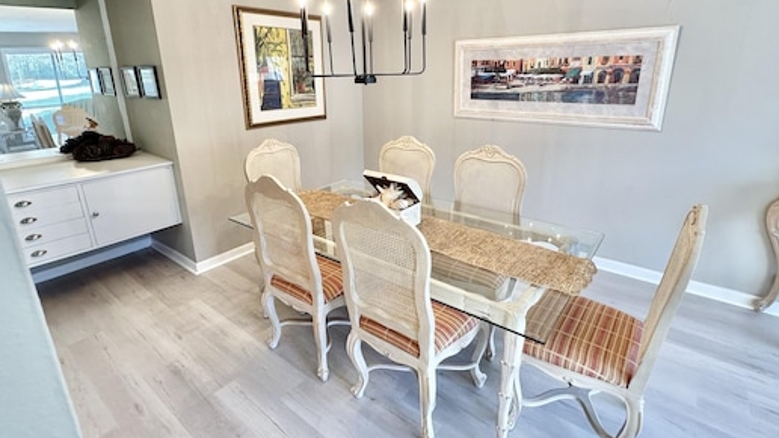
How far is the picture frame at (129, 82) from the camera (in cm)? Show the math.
Endpoints: (127, 66), (134, 97)
Physical size ≈ 25.0 cm
Size in the image = √((134 − 127)² + (97 − 66)²) = 32 px
Focal length ≈ 370 px
Depth = focal length × physical size ÷ size in the image = 370 × 25.0 ÷ 32 = 289.1 cm
